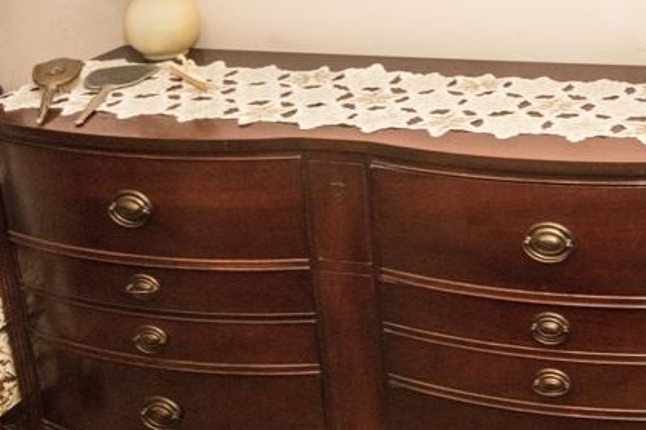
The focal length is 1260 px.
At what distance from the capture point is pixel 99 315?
253 centimetres

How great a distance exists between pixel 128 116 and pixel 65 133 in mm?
126

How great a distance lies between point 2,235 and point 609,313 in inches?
49.0

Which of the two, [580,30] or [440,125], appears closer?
[440,125]

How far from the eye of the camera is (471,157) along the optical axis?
2.09 meters

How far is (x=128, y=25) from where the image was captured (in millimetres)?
2787

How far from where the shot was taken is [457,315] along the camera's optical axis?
87.8 inches

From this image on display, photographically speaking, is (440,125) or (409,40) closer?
(440,125)

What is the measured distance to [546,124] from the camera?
2199 millimetres

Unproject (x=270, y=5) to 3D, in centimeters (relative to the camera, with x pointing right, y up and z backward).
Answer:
(-12, 48, -288)

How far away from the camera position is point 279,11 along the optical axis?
9.43 ft

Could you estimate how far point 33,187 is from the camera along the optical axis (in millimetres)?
2487

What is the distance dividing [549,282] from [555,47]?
72 centimetres

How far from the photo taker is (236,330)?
7.93ft

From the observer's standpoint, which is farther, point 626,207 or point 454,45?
point 454,45

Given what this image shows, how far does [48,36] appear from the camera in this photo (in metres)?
3.15

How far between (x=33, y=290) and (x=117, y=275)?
0.25 m

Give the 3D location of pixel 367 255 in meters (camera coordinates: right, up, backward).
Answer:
(0.08, -0.07, -2.28)

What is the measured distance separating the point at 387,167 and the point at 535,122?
0.28 metres

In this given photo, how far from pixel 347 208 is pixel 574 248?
1.38 ft

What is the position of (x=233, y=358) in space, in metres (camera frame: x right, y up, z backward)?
(-0.17, -0.28, -2.44)
